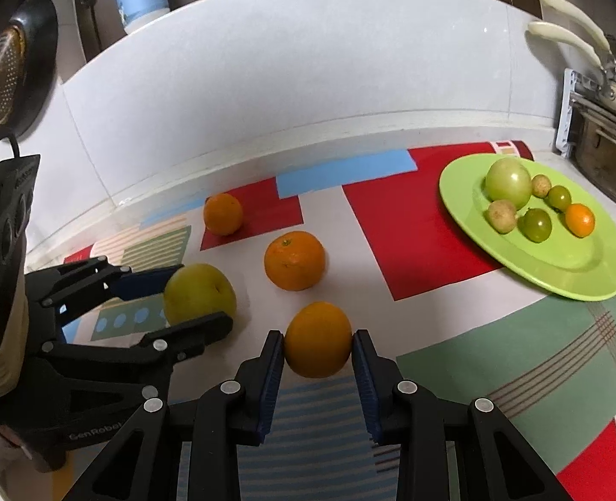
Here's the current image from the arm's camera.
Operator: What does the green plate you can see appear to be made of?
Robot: Probably plastic
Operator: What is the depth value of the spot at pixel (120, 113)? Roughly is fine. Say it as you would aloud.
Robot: nine inches
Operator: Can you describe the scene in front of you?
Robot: I see a counter or table with a colorful patchwork-style covering, with several round orange and yellow-green fruits on it and two black grippers reaching in. A green plate at the right holds more small round fruits or similar items. Behind it all is a pale wall, with some kitchen items near the edges of the view.
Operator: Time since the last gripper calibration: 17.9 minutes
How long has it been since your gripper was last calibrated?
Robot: It has been 17.9 minutes since my gripper was last calibrated.
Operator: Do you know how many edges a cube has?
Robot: A cube has 12 edges.
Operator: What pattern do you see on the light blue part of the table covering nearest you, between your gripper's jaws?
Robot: It has horizontal stripes in alternating shades of blue.
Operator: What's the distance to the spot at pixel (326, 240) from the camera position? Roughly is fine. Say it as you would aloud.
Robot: nine inches
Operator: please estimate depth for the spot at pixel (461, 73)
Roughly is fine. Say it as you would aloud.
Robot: nine inches
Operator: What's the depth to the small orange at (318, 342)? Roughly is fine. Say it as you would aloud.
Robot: four inches
